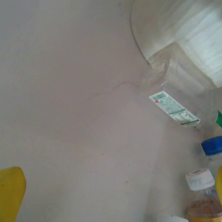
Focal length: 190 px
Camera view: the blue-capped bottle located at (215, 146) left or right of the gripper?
Right.

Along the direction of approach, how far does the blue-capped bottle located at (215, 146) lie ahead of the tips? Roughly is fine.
About 0.14 meters.

